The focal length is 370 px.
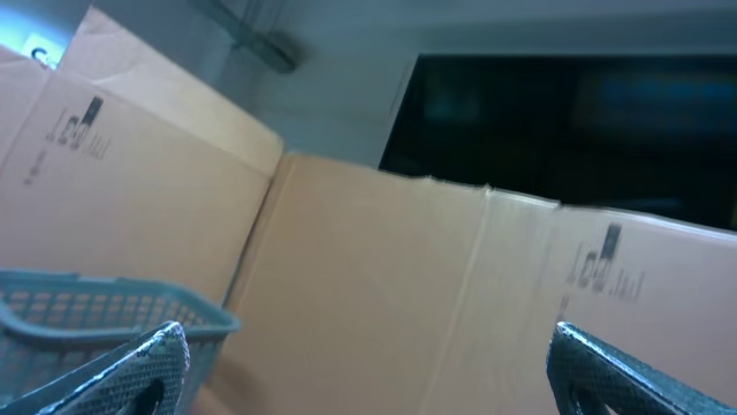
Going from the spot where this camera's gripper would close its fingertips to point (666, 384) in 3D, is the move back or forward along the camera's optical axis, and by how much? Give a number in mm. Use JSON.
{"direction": "back", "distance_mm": 32}

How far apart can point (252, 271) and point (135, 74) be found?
0.643m

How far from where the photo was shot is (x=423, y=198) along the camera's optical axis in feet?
2.966

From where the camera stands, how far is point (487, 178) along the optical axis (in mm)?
2567

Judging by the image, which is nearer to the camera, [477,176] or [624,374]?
[624,374]

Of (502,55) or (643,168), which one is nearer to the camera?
(643,168)

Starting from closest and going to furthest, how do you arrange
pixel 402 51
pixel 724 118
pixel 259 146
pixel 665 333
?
pixel 665 333 → pixel 259 146 → pixel 724 118 → pixel 402 51

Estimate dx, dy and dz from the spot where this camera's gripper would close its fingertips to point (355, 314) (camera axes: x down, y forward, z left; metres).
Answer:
(0.233, 0.832, 0.024)

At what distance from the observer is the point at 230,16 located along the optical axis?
142.48 inches

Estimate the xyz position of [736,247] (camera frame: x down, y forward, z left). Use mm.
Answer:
(64, 572, -573)

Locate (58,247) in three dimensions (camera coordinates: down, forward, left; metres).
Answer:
(0.094, 0.836, 0.693)

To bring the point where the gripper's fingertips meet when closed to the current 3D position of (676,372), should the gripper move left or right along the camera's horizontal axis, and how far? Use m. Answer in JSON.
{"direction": "right", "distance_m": 0.481}

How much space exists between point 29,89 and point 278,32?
371.6 centimetres

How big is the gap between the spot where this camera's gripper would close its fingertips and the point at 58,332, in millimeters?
671

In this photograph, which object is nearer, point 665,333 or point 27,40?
point 665,333

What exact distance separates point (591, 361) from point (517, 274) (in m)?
0.714

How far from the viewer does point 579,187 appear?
7.364 ft

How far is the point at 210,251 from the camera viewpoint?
1173 mm

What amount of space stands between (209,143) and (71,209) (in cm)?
36.5

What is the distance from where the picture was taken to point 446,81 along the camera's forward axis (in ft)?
9.733

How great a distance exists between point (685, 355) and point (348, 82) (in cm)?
325.3

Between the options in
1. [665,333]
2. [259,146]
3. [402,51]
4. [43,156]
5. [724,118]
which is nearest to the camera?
[665,333]

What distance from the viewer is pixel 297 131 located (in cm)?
363.1

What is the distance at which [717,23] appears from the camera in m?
1.986

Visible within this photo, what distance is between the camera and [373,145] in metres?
3.102

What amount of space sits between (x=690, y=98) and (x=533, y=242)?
2100 millimetres

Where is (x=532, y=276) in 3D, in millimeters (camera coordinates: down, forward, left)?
(136, 721, -324)
